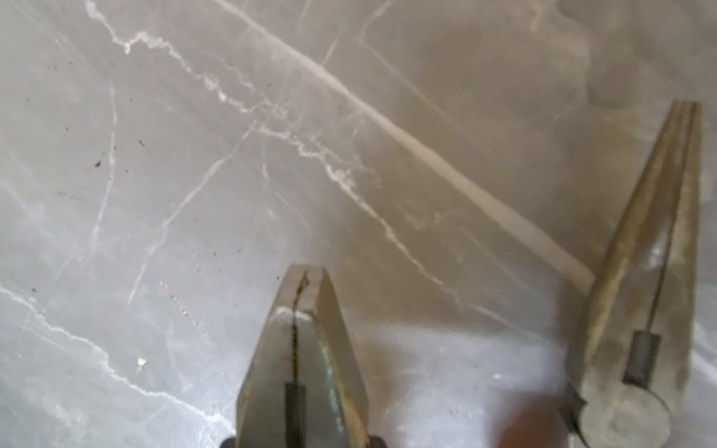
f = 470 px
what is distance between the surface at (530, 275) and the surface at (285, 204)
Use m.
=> around 0.062 meters
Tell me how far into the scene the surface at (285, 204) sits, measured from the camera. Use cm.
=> around 12.2 centimeters
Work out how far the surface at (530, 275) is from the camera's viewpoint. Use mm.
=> around 121 millimeters
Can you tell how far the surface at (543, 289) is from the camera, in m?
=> around 0.121 meters
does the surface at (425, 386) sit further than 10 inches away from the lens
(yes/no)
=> no
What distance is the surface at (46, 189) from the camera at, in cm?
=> around 12.6 centimeters
